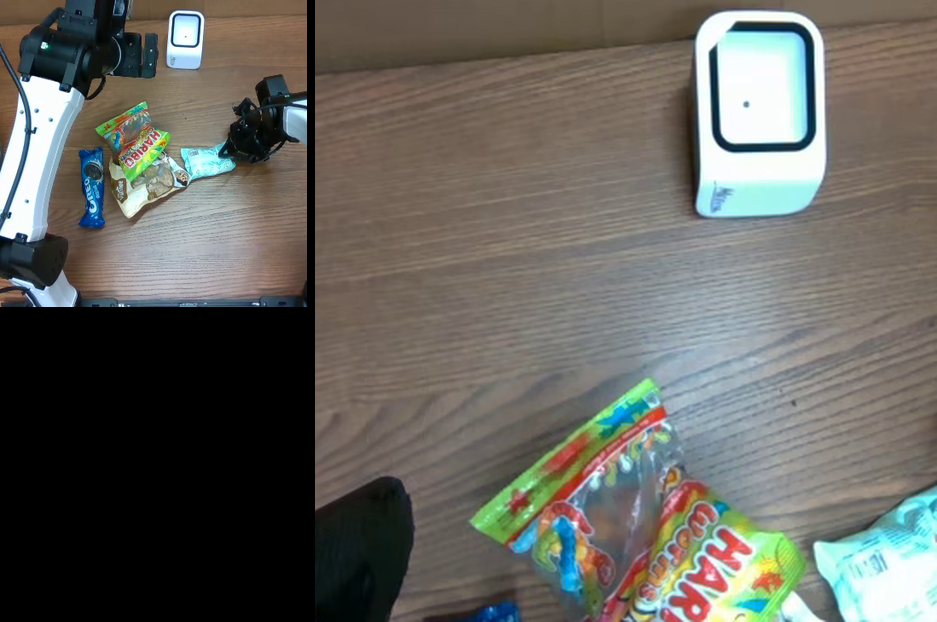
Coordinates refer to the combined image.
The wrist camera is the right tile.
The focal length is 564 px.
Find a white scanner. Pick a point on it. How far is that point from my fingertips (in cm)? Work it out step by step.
Where the fingertips would meet: at (693, 511), depth ≈ 9.5 cm
White scanner: at (757, 111), depth ≈ 37.8 cm
Forward = object depth − fingertip depth = 37.8 − 9.5 = 28.3 cm
Right of the fingertips ≈ 4.1 cm
Down from the fingertips ≈ -17.0 cm
Straight-line distance = √(forward² + right² + down²) = √(28.3² + 4.1² + (-17.0)²) = 33.3 cm
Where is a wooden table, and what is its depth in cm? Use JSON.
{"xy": [405, 260], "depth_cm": 39.7}
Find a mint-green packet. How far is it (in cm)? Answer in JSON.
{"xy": [905, 561], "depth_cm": 36.4}
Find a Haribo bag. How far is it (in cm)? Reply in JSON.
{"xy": [647, 536], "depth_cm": 34.2}
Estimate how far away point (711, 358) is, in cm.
40.9
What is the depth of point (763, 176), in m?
0.384
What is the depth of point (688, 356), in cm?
40.7
